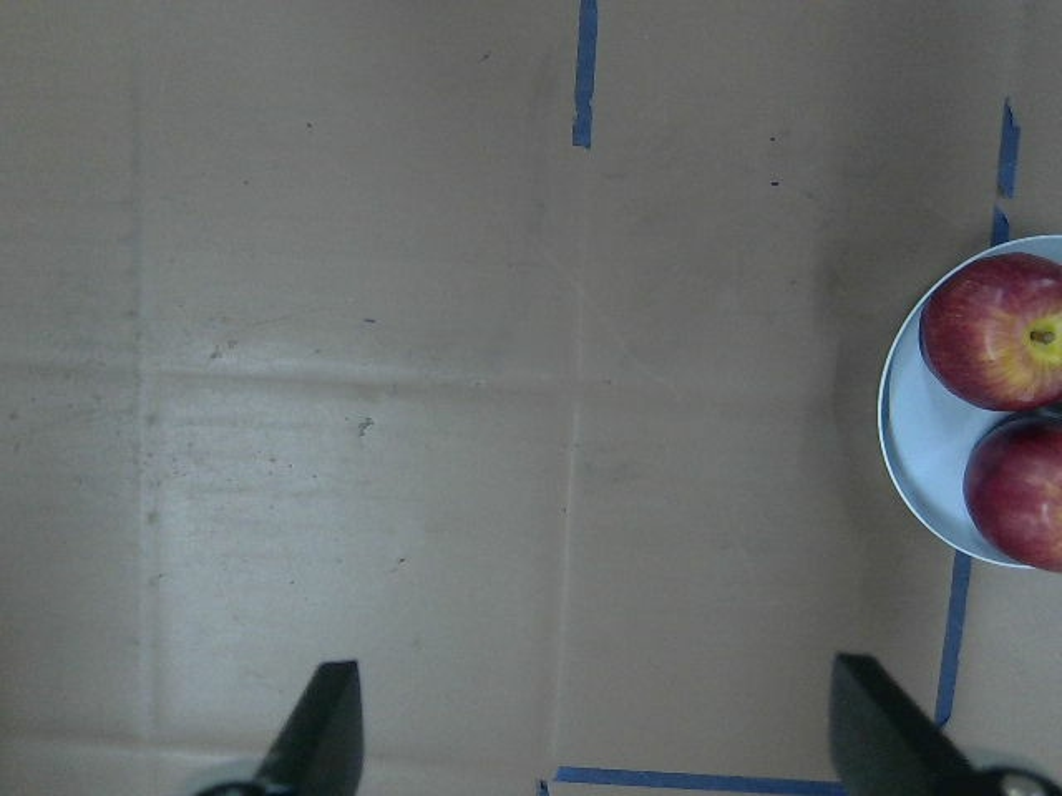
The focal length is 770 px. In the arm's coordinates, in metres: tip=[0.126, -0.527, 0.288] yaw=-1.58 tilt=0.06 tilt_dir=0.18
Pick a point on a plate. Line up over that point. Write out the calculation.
Plate: at (916, 456)
Going straight down, the gripper lands at: (565, 476)
Error right in the image ≈ 0.198 m
Error up in the image ≈ 0.010 m
Image right, in the arm's axes = (cos(yaw), sin(yaw)) = (cos(-1.58), sin(-1.58)) = (-0.009, -1.000)
Image up, in the arm's axes = (-sin(yaw), cos(yaw)) = (1.000, -0.009)
Move = error right × image right + error up × image up = 0.198 × (-0.009, -1.000) + 0.010 × (1.000, -0.009) = (0.008, -0.198) m
New position = tip + move = (0.126, -0.527) + (0.008, -0.198) = (0.134, -0.725) m
Length of the move = √(0.008² + (-0.198)²) = 0.198 m
Lined up before moving (within 0.02 m)? 0.198 ≥ 0.02, so no
